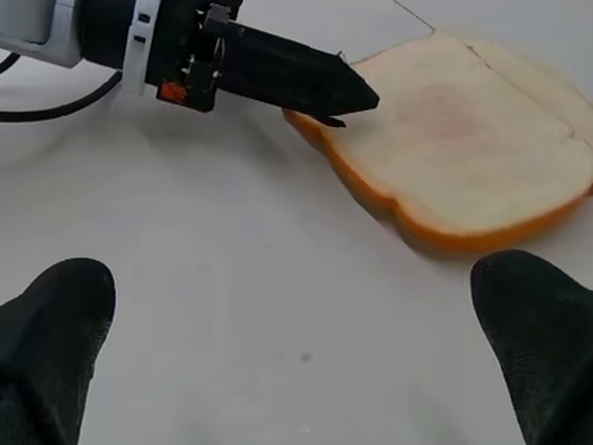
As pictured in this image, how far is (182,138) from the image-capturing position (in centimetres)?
29.3

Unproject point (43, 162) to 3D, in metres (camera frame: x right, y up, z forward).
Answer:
(-0.130, 0.031, 0.274)

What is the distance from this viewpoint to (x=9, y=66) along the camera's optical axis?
33.0 cm

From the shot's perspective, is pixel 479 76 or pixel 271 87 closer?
pixel 271 87

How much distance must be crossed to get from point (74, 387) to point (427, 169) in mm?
225

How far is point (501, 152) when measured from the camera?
285mm

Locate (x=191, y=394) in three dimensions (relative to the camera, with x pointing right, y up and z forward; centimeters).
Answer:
(-3.7, -6.1, 19.2)

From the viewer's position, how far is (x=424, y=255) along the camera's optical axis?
0.249 metres

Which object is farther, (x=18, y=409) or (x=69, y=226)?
(x=69, y=226)

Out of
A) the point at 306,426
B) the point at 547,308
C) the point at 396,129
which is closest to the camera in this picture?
the point at 547,308

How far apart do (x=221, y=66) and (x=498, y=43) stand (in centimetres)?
21.4

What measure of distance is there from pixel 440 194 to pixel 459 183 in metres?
0.013

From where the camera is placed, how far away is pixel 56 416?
6.8 centimetres

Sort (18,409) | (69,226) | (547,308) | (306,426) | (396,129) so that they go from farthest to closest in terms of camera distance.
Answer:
1. (396,129)
2. (69,226)
3. (306,426)
4. (547,308)
5. (18,409)

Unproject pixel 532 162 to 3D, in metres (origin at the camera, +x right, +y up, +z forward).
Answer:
(0.113, 0.029, 0.281)

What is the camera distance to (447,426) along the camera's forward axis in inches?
7.52

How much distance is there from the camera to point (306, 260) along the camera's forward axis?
0.242 meters

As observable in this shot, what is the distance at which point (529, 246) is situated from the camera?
0.852ft

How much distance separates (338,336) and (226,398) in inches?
1.96

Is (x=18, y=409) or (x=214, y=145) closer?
(x=18, y=409)

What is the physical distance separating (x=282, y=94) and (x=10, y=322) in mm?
217

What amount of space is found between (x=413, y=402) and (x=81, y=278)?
0.142 m

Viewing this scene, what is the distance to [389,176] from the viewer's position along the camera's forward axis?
0.270m
